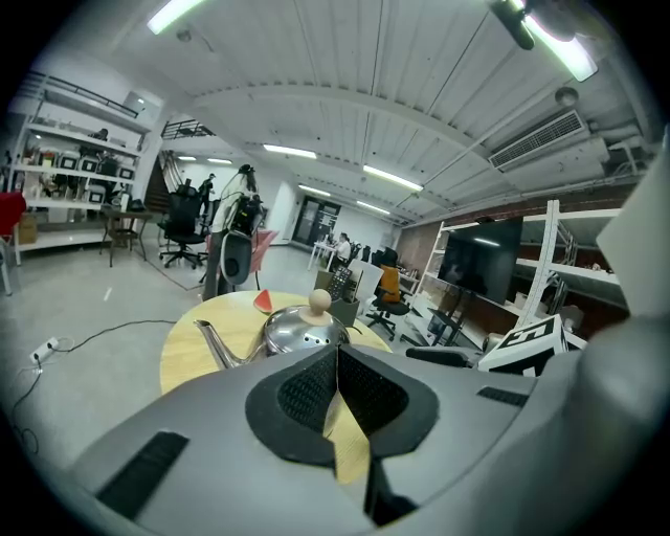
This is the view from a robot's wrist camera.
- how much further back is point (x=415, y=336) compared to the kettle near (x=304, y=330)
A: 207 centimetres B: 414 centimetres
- A
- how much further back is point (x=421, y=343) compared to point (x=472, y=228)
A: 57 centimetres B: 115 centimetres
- A
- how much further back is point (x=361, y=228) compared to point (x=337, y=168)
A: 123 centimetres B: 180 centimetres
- B
